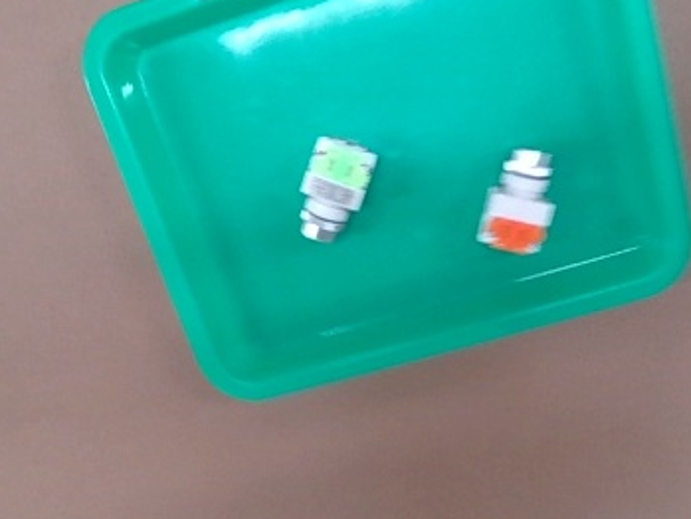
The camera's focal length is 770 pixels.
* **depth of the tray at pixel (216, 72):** 49.3 cm
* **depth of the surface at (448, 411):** 54.6 cm
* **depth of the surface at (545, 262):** 51.2 cm
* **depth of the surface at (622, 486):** 55.2 cm
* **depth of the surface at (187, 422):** 56.3 cm
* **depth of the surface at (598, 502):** 55.7 cm
